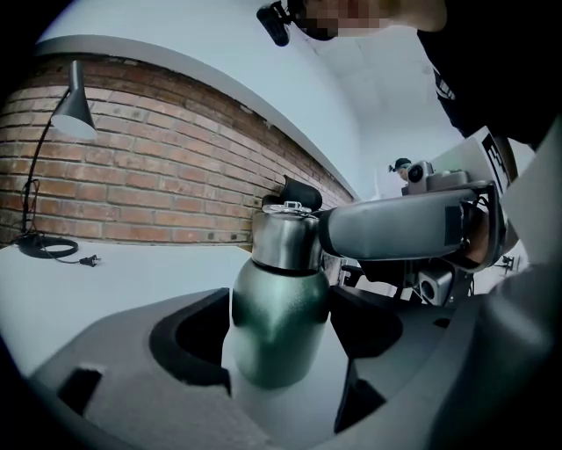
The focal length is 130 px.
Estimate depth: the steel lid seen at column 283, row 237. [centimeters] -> That's 8.7 cm.
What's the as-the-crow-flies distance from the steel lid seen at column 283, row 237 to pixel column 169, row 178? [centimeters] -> Around 51.4 cm, point to point.
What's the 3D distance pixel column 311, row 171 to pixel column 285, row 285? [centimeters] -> Close to 107.3 cm.
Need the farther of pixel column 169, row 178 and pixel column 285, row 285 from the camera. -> Probably pixel column 169, row 178.
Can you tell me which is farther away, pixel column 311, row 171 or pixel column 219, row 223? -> The more distant is pixel column 311, row 171.
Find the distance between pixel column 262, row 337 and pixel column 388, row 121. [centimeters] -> ~295.0 cm
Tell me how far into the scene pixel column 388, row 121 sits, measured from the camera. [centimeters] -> It's about 152.2 cm away.
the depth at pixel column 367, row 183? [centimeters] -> 183.7 cm, roughly.
